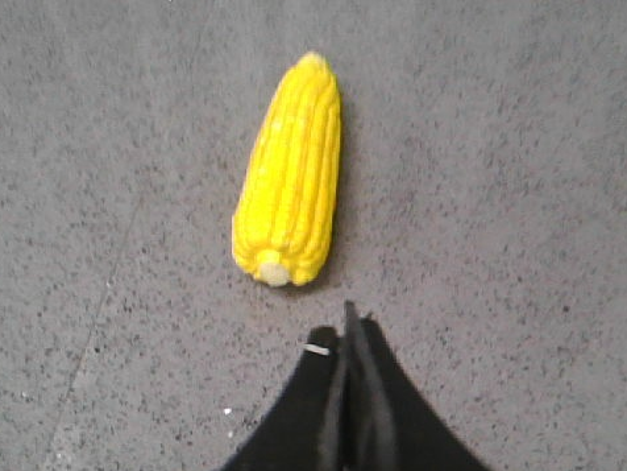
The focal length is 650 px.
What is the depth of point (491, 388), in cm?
30.6
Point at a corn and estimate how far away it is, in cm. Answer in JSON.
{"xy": [282, 218], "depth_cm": 31.5}
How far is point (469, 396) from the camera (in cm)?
30.3
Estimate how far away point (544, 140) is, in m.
0.424
